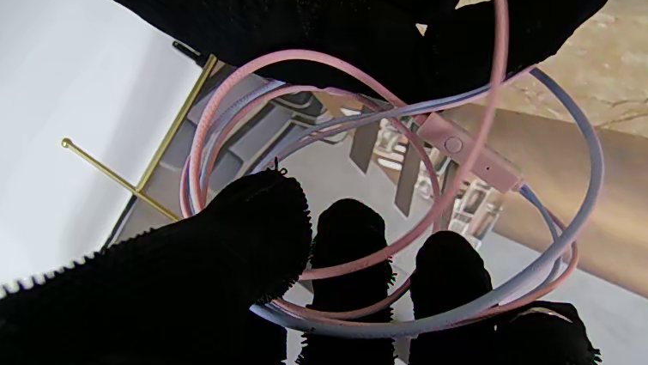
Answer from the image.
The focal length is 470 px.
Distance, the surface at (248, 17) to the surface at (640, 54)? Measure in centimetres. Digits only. 31.7
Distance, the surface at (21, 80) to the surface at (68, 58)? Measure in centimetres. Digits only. 13.6
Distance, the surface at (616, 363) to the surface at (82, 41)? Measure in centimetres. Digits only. 150.3
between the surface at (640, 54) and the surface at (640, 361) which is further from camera surface at (640, 361)
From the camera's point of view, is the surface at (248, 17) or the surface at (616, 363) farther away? surface at (616, 363)
